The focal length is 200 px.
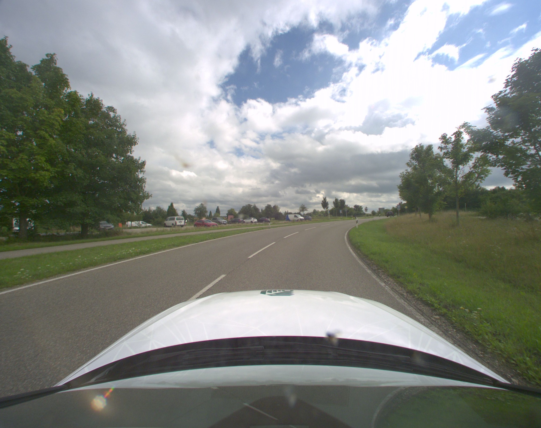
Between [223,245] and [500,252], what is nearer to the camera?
[500,252]

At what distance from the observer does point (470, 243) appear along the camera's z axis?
26.3 ft

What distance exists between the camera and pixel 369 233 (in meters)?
15.0

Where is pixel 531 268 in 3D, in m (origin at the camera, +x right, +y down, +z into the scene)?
(6.41, 1.36, 5.05)

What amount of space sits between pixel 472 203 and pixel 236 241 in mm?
61348

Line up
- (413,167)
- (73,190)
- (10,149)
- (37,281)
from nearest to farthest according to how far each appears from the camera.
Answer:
(37,281) → (10,149) → (73,190) → (413,167)

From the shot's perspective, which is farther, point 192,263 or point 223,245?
point 223,245

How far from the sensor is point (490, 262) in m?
5.86

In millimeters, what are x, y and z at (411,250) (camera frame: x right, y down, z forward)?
(5722, 1541, 8459)

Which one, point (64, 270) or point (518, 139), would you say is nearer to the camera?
point (64, 270)

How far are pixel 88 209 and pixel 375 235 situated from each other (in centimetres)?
1872

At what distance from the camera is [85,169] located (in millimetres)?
12801

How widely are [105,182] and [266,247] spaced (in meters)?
14.8

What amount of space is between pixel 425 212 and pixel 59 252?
25.8 meters

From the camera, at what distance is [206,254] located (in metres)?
7.60

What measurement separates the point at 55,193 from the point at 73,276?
13.7 metres

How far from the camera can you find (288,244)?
32.7ft

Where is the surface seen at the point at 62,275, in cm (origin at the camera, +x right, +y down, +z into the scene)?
(-518, 152, 494)

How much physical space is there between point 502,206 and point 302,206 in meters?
58.1

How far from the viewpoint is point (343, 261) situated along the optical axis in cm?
657

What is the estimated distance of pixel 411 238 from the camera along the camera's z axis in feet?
36.9

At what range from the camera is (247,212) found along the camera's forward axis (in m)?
58.9

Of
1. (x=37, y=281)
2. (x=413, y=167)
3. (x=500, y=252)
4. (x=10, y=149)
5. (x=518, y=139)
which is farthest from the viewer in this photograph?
(x=413, y=167)
